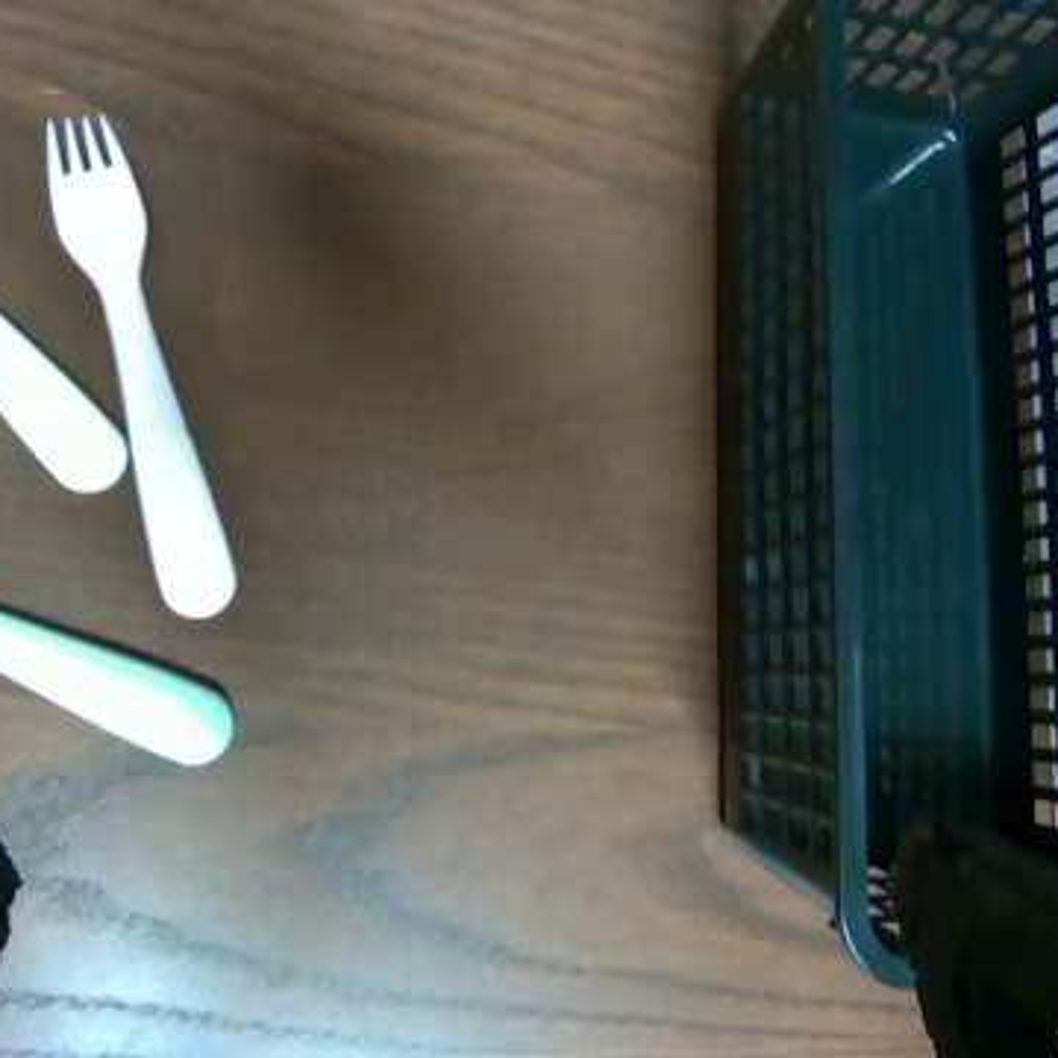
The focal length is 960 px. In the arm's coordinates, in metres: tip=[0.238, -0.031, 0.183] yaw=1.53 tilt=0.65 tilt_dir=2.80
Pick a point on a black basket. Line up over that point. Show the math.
Black basket: at (994, 659)
Where the gripper would land: (295, 747)
Offset right in the image ≈ 0.236 m
Offset up in the image ≈ 0.029 m
Image right, in the arm's axes = (cos(yaw), sin(yaw)) = (cos(1.53), sin(1.53)) = (0.041, 0.999)
Image up, in the arm's axes = (-sin(yaw), cos(yaw)) = (-0.999, 0.041)
Move = offset right × image right + offset up × image up = 0.236 × (0.041, 0.999) + 0.029 × (-0.999, 0.041) = (-0.019, 0.237) m
Target = tip + move = (0.238, -0.031) + (-0.019, 0.237) = (0.219, 0.206) m
Distance to move = √((-0.019)² + 0.237²) = 0.238 m
Lined up before the move (within 0.02 m)? 0.238 ≥ 0.02, so no
